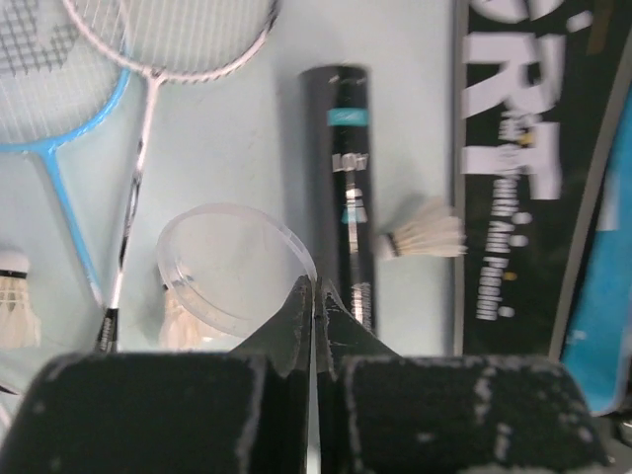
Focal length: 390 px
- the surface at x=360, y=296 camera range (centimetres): 34
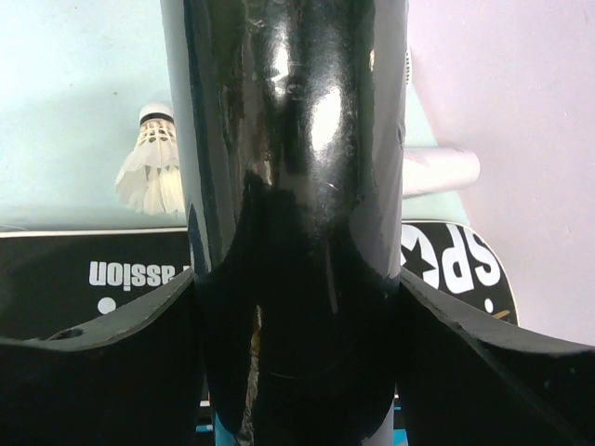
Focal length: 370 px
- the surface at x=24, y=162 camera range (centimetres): 24
